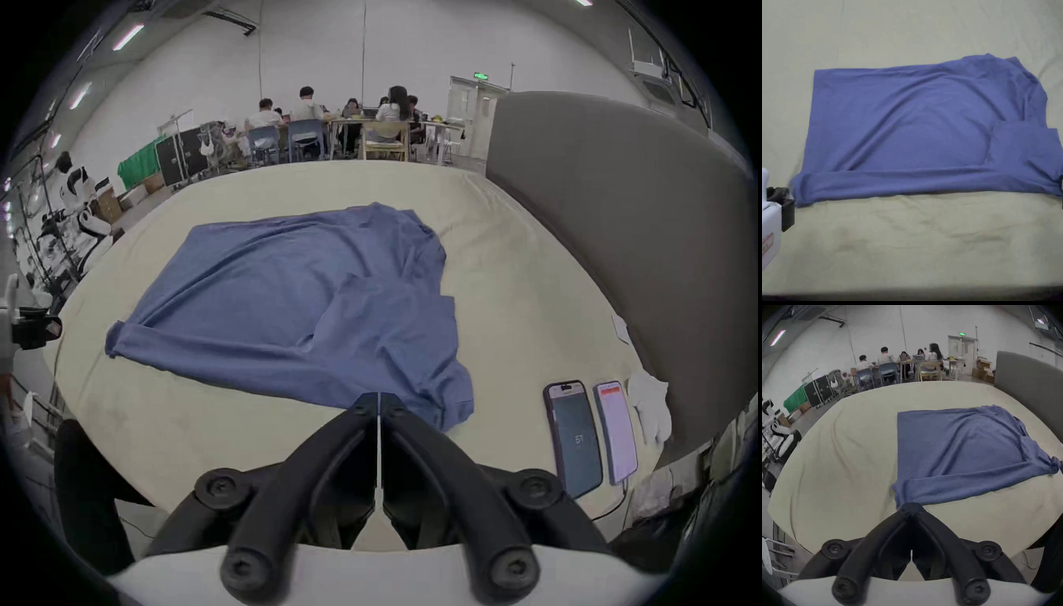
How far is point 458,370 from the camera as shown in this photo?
235 millimetres

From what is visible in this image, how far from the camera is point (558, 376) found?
247 millimetres

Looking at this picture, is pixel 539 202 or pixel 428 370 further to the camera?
pixel 539 202

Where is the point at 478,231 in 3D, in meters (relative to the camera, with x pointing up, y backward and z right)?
(0.189, -0.530, 0.260)

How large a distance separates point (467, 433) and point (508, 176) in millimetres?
1089

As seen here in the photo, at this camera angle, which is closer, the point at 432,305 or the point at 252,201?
the point at 432,305

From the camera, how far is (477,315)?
1.073ft

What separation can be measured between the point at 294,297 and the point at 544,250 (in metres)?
0.622

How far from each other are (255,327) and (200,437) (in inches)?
6.72

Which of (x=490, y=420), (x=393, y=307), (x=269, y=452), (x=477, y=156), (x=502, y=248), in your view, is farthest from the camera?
(x=477, y=156)

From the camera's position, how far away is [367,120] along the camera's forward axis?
7.885 feet

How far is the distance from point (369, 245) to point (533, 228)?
555 millimetres

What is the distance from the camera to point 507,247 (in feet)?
1.583

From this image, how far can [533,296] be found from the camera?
1.199 ft

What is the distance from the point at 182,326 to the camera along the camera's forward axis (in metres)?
0.281

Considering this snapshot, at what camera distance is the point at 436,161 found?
3393 millimetres

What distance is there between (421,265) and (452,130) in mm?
2993

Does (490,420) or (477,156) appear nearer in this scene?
(490,420)

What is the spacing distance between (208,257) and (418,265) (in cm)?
46.9

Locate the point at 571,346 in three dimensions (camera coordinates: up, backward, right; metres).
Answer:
(-0.071, -0.283, 0.323)

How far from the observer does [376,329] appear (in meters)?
0.285

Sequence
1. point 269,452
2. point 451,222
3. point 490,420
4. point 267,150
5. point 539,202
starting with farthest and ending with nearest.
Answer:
point 267,150 → point 539,202 → point 451,222 → point 490,420 → point 269,452

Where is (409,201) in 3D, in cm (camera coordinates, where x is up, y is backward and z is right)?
(31.8, -64.8, 9.5)
